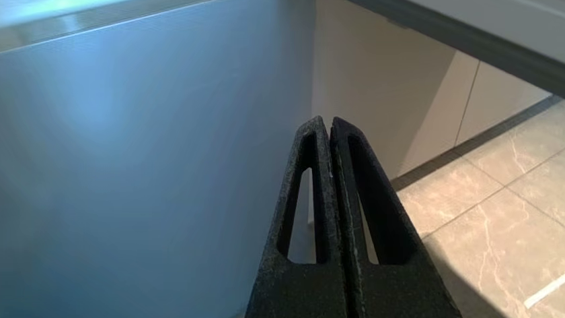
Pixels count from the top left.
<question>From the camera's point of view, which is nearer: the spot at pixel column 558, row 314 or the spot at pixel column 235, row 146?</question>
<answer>When the spot at pixel column 558, row 314 and the spot at pixel column 235, row 146 are compared by distance to the camera, the closer is the spot at pixel column 235, row 146.</answer>
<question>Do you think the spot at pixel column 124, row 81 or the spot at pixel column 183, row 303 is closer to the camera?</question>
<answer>Of the spot at pixel column 124, row 81 and the spot at pixel column 183, row 303, nearest the camera position is the spot at pixel column 124, row 81.</answer>
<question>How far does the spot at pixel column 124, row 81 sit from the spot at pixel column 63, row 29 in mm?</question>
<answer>The vector from the spot at pixel column 63, row 29 to the spot at pixel column 124, row 81 has a length of 91 millimetres.</answer>
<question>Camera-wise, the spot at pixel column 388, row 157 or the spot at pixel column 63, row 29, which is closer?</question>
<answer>Of the spot at pixel column 388, row 157 and the spot at pixel column 63, row 29, the shallower in depth is the spot at pixel column 63, row 29.</answer>
